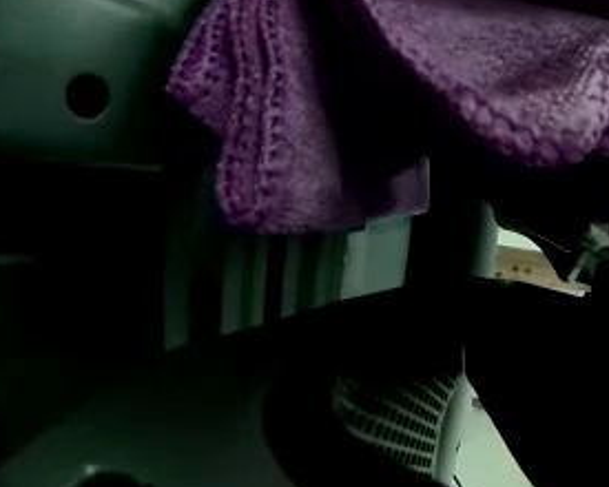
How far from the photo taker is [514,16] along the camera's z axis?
0.140 feet

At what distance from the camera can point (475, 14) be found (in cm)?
4.6

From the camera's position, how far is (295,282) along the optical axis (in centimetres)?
13.2

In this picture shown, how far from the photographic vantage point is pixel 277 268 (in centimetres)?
12.4

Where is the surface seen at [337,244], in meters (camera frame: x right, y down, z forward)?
(0.013, 0.001, 0.144)

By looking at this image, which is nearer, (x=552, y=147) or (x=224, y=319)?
(x=552, y=147)

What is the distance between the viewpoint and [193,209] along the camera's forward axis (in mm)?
96

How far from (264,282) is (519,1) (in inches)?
4.27

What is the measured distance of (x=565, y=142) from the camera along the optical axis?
0.035 metres

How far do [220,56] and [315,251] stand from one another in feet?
0.272

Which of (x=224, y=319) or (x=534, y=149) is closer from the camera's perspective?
(x=534, y=149)

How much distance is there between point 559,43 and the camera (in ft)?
0.125

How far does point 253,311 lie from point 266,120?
0.238 feet

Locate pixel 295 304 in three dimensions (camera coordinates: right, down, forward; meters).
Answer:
(-0.004, 0.022, 0.136)

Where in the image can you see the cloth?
[452,74]

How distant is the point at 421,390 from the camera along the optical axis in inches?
3.33
